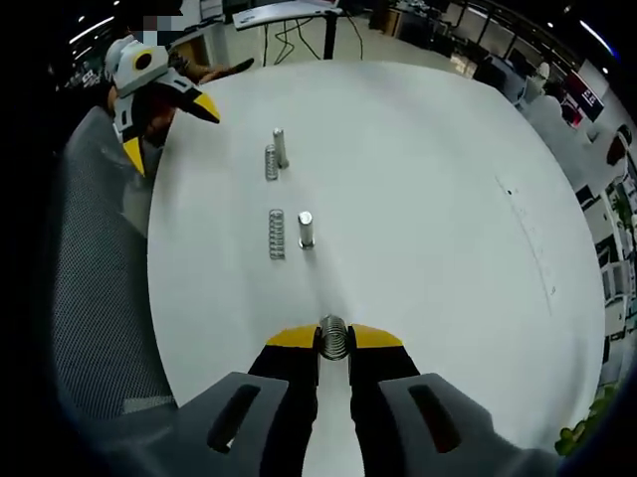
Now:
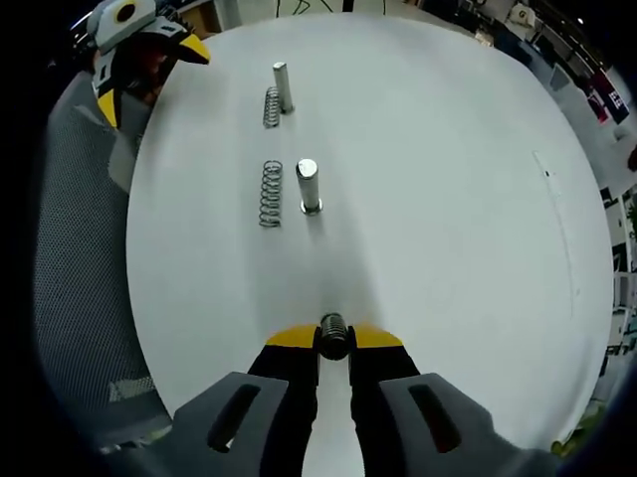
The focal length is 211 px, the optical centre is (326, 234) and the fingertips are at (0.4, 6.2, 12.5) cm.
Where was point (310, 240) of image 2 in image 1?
[307, 269]
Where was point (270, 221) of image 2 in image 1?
[278, 255]
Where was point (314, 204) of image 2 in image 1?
[309, 241]
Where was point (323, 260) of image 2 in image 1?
[318, 283]
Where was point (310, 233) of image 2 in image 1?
[306, 262]
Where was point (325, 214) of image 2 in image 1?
[318, 248]
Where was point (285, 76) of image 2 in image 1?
[282, 139]
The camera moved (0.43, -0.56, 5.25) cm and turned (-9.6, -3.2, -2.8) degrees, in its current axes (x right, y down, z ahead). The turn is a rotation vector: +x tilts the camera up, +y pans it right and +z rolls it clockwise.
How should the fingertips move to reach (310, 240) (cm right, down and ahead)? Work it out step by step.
In image 1: (307, 269)
Lens distortion: small
Without the rotation = (307, 269) rotated by (9.6, 3.2, 2.8) degrees = (318, 233)
Disparity in x = 318 - 310 = 8 px, too small to triangulate
Depth by eye: about 15.5 cm
Right of the camera = (x - centre x) * depth / focal length = (310 - 326) * 15.5 / 211 = -1.2 cm
Down from the camera = (y - centre y) * depth / focal length = (240 - 234) * 15.5 / 211 = 0.4 cm
From the fingertips = (right, down, depth) - fingertips = (-1.2, 0.4, 15.5) - (0.4, 6.2, 12.5) = (-1.6, -5.8, 3.0) cm
Between the fingers? no
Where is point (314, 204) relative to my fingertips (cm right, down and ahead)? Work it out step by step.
In image 1: (309, 241)
Lens distortion: small
Without the rotation = (309, 241) rotated by (9.6, 3.2, 2.8) degrees = (321, 205)
Disparity in x = 321 - 314 = 7 px, too small to triangulate
Depth by eye: about 14.3 cm
Right of the camera = (x - centre x) * depth / focal length = (314 - 326) * 14.3 / 211 = -0.8 cm
Down from the camera = (y - centre y) * depth / focal length = (204 - 234) * 14.3 / 211 = -2.0 cm
From the fingertips = (right, down, depth) - fingertips = (-0.8, -2.0, 14.3) - (0.4, 6.2, 12.5) = (-1.2, -8.2, 1.8) cm
Between the fingers? no
